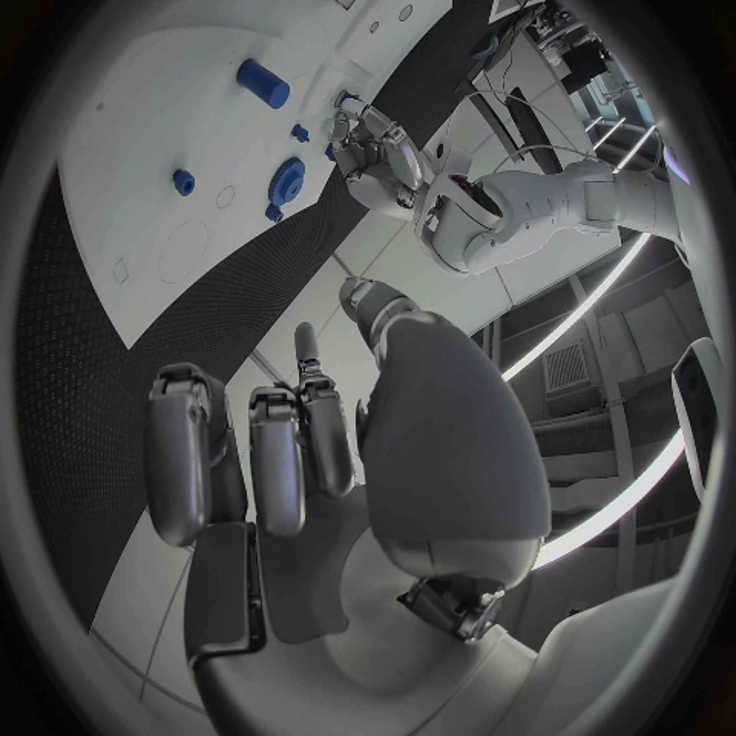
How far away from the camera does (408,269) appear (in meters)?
1.04

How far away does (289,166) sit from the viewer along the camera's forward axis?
193 mm

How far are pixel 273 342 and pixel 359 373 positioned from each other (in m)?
0.48

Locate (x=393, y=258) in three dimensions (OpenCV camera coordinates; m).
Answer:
(0.164, -0.455, 1.017)

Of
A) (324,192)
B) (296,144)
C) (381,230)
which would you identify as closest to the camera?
(296,144)

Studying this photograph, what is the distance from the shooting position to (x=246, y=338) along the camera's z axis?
0.52 m

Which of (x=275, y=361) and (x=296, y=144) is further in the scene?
(x=275, y=361)

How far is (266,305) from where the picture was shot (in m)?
0.52

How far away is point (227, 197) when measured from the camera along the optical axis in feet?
0.51

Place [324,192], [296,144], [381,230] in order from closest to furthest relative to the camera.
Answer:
[296,144] < [324,192] < [381,230]

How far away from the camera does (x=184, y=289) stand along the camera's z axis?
0.18 meters

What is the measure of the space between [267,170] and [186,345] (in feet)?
0.77

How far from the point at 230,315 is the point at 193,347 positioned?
0.10 metres

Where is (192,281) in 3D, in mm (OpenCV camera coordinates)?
(-194, -79, 183)

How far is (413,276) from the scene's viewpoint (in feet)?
3.48

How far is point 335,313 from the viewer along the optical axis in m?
1.04

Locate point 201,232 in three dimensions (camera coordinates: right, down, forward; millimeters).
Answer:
(-159, -107, 153)

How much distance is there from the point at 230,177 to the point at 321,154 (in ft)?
0.52

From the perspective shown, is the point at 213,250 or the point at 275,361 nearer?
the point at 213,250

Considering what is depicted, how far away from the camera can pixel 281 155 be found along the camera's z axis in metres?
0.18

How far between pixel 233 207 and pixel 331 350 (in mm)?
924

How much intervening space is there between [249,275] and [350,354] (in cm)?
80.2
